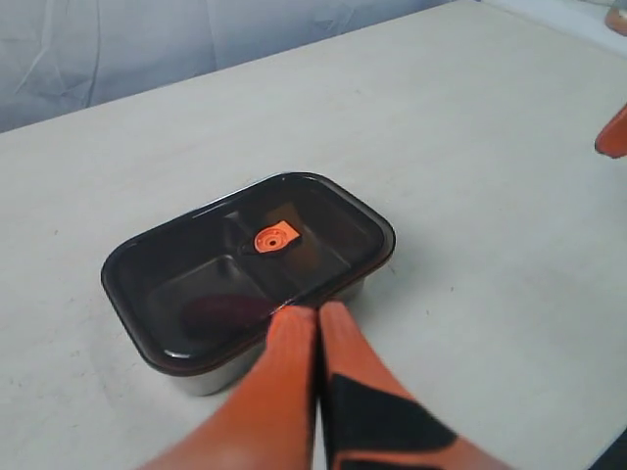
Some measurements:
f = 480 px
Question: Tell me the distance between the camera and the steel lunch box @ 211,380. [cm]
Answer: roughly 35.3 centimeters

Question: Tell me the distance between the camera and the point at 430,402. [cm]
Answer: roughly 38.6 centimeters

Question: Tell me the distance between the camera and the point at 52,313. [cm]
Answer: roughly 44.0 centimeters

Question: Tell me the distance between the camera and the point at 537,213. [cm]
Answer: roughly 54.9 centimeters

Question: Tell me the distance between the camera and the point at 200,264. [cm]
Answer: roughly 47.1 centimeters

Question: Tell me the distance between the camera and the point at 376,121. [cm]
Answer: roughly 68.4 centimeters

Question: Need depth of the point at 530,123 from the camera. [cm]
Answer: roughly 68.7 centimeters

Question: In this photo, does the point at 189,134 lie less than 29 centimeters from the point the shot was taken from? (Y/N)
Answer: N

